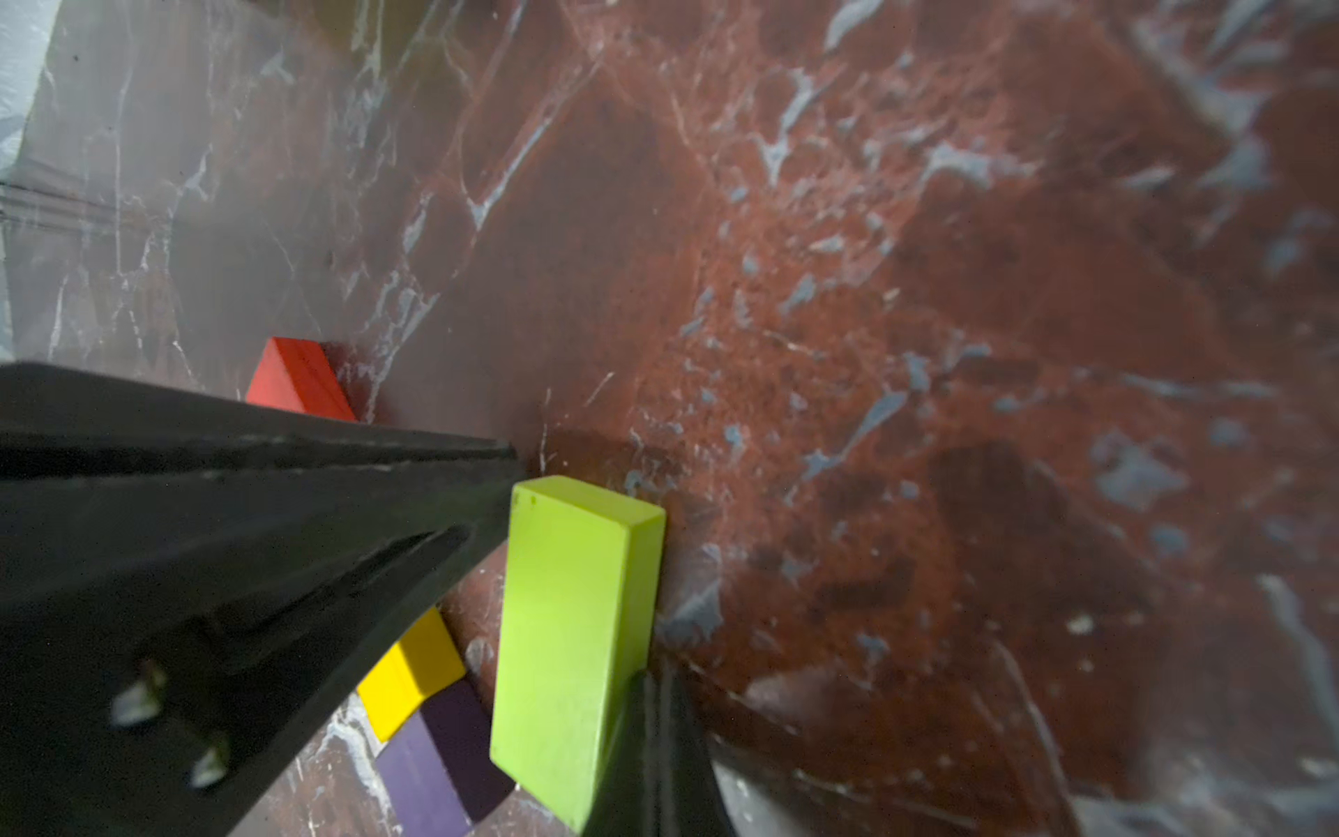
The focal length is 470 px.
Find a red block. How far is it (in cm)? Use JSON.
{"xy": [295, 385], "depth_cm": 14.8}
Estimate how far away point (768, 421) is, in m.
0.09
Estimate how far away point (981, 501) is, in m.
0.07
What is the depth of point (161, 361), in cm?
25.5
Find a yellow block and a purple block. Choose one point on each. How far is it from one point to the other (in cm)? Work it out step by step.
Yellow block: pixel (420, 667), depth ≈ 12.5 cm
Purple block: pixel (443, 780), depth ≈ 11.6 cm
Offset across the image ≈ 2.4 cm
Depth offset = 12.5 - 11.6 = 0.9 cm
Distance = √(offset across the image² + depth offset²) = √(2.4² + 0.9²) = 2.6 cm
